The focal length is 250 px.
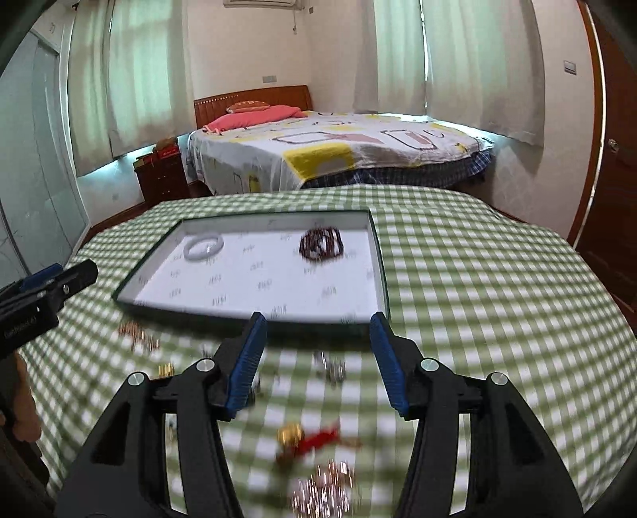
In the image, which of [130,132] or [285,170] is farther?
[130,132]

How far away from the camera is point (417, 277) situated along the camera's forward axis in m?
0.284

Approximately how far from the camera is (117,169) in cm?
171.2

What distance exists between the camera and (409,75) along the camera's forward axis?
1.371m

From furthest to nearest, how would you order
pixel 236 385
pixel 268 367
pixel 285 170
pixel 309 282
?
pixel 285 170 > pixel 309 282 > pixel 268 367 > pixel 236 385

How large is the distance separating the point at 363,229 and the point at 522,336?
0.272m

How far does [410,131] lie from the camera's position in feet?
3.447

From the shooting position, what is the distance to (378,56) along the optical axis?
1461mm

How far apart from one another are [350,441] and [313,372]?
7.0 cm

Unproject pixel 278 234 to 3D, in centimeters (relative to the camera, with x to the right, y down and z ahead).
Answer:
(-6.3, -3.7, 38.4)

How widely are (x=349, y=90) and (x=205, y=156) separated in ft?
5.236

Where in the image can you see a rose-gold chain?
[136, 334]

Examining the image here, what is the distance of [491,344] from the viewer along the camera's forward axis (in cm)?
19.2

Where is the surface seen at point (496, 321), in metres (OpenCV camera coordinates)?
(0.197, 0.071, 0.213)

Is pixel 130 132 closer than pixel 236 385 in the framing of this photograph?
No

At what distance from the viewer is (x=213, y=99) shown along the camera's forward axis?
197.5 centimetres

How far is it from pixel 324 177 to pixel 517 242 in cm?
52.0

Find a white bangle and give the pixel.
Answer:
(192, 251)

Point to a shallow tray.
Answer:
(376, 260)

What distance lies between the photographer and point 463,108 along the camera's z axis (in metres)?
1.184
